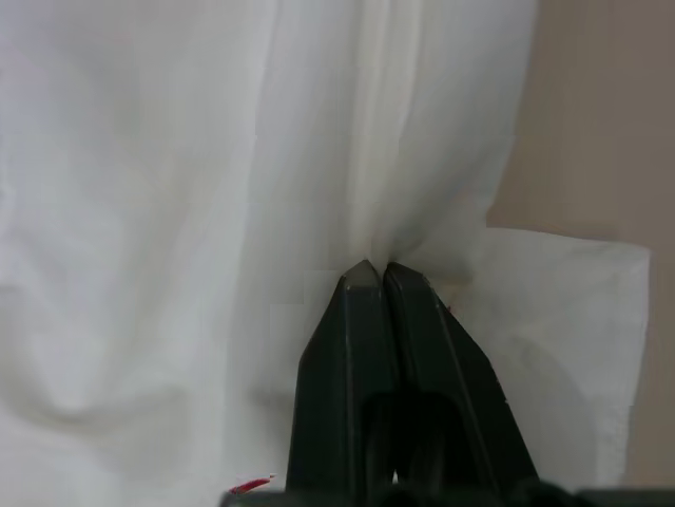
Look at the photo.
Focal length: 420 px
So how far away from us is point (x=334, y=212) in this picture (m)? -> around 0.091 meters
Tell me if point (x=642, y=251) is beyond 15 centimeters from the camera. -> no
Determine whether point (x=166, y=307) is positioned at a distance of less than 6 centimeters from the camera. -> no
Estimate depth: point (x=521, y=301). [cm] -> around 9.1 centimeters
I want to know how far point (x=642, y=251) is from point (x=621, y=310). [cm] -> around 1.4 centimeters
